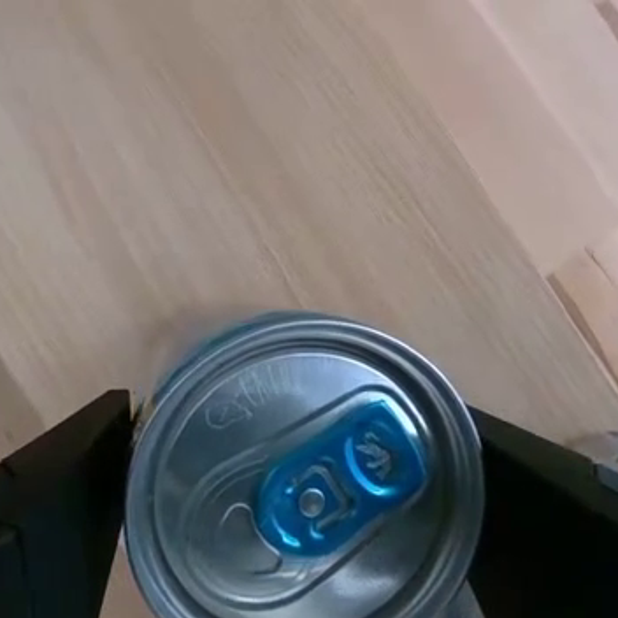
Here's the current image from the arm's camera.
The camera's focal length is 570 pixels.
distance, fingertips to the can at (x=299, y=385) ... 2.4 cm
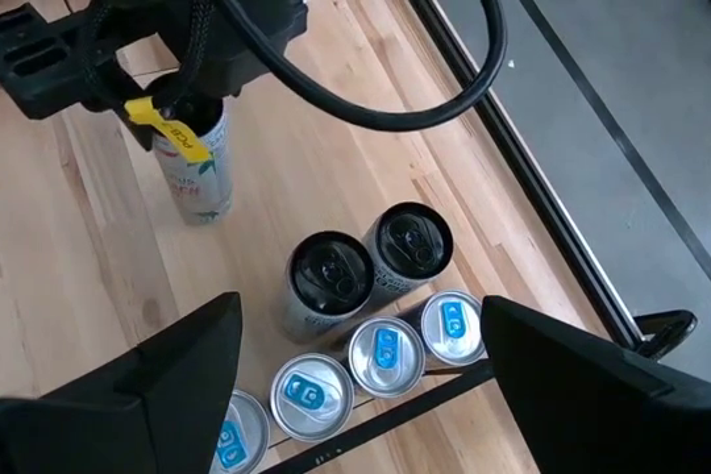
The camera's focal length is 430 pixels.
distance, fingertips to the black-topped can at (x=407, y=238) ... 18.3 cm
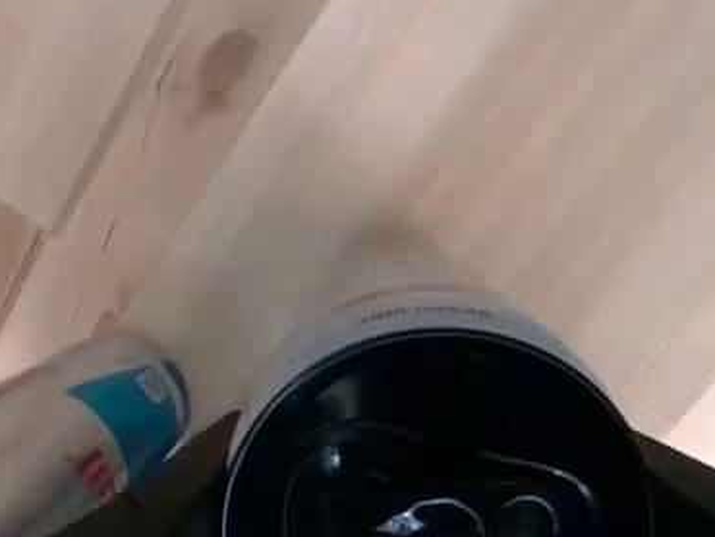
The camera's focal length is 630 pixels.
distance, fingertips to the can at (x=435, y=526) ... 3.0 cm
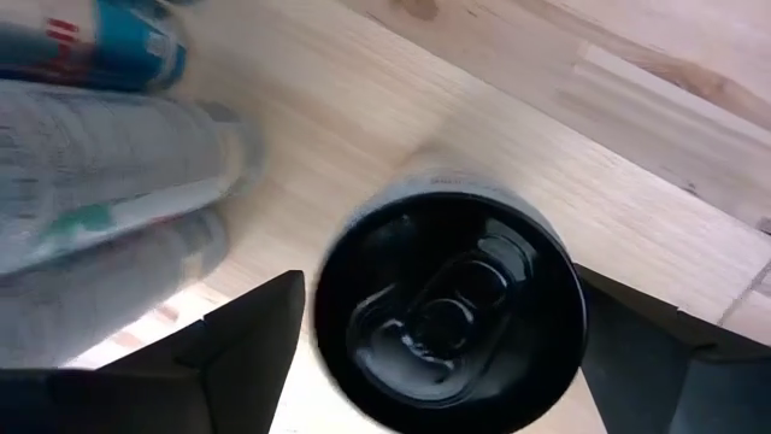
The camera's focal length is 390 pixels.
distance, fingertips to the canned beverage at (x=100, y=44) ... 17.9 cm
